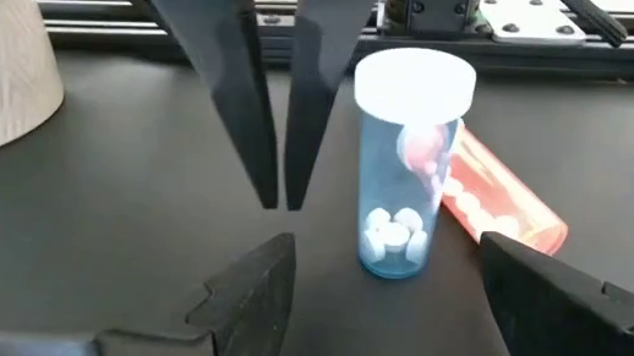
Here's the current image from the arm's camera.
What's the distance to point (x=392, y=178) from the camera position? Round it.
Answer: It's about 10 centimetres away.
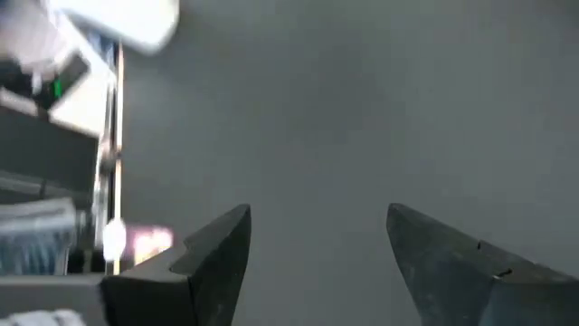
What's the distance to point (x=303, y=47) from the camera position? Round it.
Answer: It's about 30 centimetres away.
